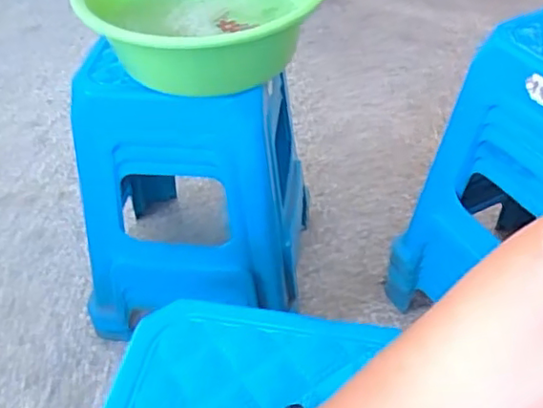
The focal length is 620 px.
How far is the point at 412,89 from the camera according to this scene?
1.733 metres

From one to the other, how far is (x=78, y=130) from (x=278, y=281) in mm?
419

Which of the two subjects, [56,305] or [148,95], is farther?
[56,305]

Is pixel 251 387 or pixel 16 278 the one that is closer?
pixel 251 387

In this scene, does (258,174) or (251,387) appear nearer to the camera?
(251,387)

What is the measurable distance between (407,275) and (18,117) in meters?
1.155

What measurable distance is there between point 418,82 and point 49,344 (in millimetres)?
1186

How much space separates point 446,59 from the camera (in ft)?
6.082

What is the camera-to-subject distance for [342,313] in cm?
118.5

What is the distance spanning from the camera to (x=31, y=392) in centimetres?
109.9

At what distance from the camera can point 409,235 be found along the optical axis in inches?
42.61

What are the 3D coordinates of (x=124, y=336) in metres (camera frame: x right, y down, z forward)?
(-0.276, 0.248, 1.178)

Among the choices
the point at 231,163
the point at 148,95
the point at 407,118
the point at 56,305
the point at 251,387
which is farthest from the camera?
the point at 407,118

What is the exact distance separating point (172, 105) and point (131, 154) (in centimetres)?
11.0

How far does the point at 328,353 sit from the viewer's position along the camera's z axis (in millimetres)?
533

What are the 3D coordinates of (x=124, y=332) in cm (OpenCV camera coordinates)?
(-27.5, 24.0, 117.3)

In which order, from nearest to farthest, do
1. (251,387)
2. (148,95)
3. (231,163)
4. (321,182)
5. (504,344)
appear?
(504,344)
(251,387)
(148,95)
(231,163)
(321,182)

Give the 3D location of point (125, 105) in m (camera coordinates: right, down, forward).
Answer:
(-0.196, -0.132, 0.826)

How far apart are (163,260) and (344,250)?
442 millimetres

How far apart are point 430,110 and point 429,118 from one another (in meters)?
0.035

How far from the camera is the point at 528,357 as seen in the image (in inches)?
11.50

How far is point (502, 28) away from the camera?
806 mm

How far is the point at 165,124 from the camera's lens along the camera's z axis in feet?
2.779
